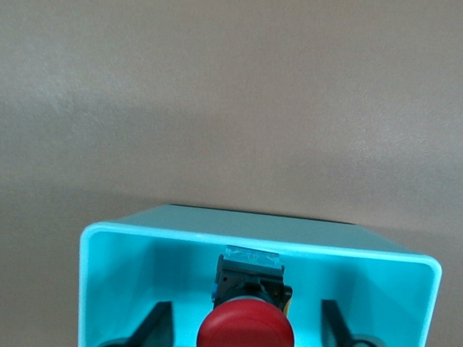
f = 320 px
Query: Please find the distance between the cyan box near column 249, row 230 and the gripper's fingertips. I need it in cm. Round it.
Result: Straight-line range from the fingertips to the cyan box near column 249, row 230: 5 cm.
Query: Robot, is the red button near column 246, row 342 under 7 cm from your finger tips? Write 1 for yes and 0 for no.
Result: 1
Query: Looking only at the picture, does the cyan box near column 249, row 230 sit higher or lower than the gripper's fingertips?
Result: The cyan box near column 249, row 230 is higher in the picture.
